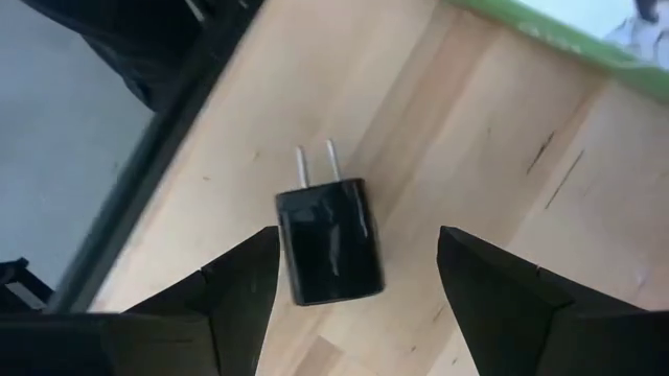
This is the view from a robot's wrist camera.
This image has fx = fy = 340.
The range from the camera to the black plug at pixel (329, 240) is 4.4 inches.
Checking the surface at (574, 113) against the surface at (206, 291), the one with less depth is the surface at (206, 291).
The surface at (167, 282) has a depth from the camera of 5.9 inches.
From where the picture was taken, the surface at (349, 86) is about 5.6 inches away.
